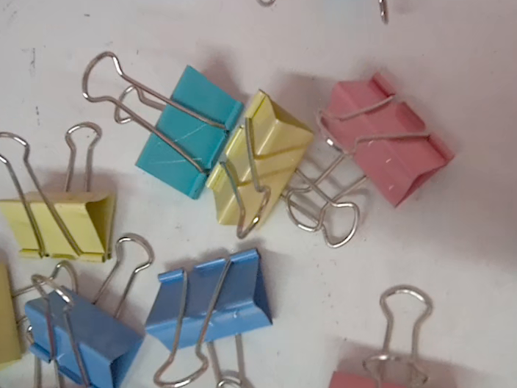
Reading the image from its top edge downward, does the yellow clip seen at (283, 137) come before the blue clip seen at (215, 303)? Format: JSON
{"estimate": "yes"}
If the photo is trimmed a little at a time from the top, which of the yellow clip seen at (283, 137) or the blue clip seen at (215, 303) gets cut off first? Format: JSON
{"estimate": "the yellow clip"}
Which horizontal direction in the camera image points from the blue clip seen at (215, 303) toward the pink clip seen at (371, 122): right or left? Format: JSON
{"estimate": "right"}
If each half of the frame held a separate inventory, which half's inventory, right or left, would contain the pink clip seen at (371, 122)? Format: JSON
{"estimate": "right"}
